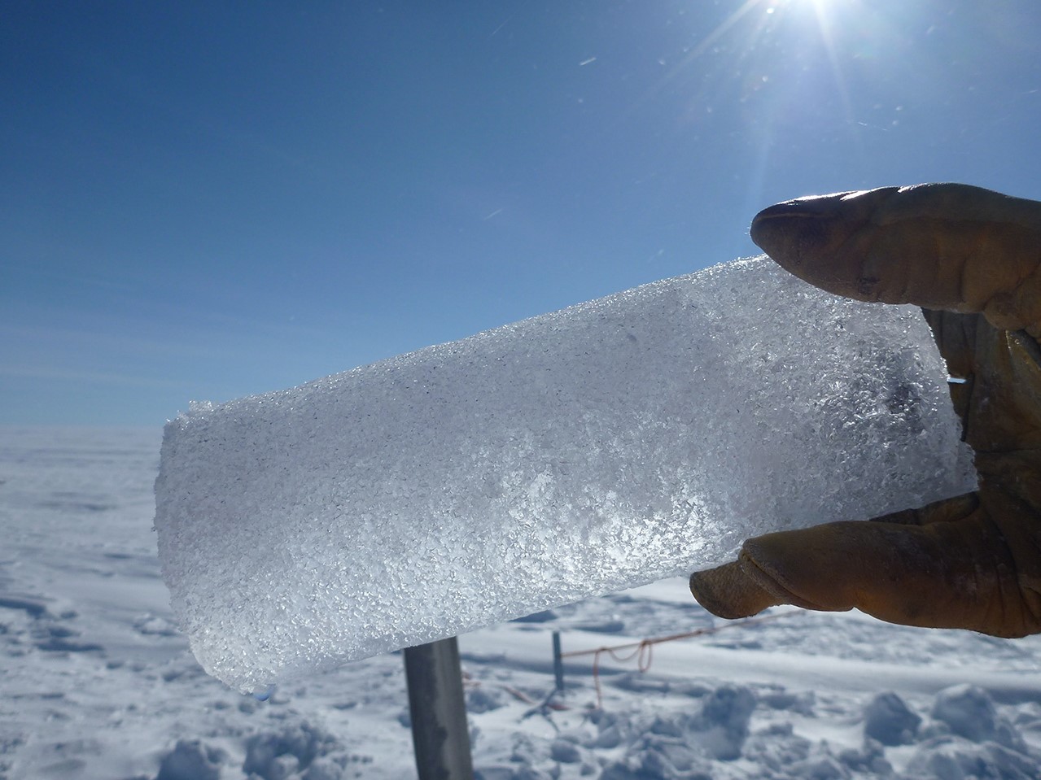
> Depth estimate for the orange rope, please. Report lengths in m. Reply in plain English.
4.26 m, roughly.
